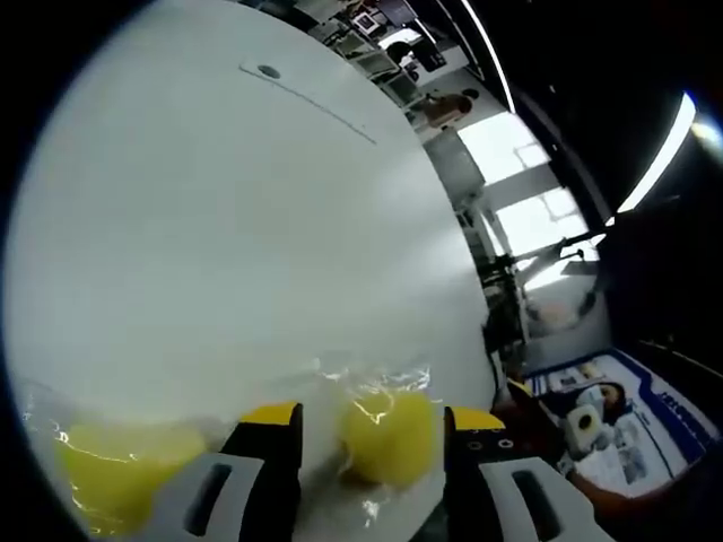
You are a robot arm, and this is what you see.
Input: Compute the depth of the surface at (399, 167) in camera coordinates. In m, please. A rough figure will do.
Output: roughly 0.42 metres
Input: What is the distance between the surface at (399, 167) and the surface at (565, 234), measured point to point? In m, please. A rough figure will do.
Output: roughly 4.30 metres
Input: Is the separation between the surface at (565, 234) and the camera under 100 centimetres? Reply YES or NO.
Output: NO
